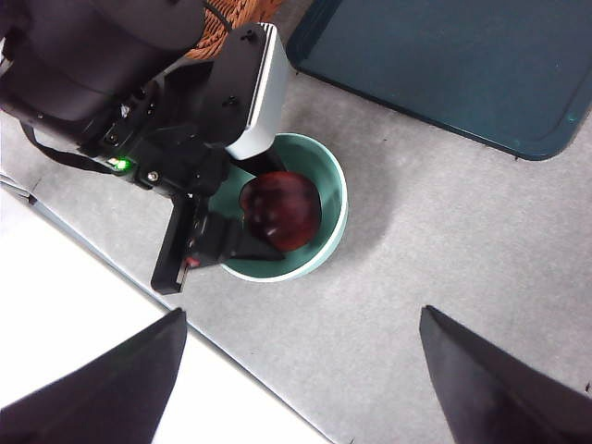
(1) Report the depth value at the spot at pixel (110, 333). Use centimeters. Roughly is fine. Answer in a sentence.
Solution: The spot at pixel (110, 333) is at a depth of 39 cm.
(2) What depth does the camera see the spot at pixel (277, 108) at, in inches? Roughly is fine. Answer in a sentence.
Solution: Seen from the camera, the spot at pixel (277, 108) lies at a depth of 9 in.
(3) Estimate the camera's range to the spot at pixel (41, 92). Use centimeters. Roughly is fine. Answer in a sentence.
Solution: Looking through the camera, the spot at pixel (41, 92) is about 17 cm away.
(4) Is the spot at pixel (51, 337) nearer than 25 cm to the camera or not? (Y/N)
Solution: N
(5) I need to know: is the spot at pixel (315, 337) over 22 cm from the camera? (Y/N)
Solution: Y
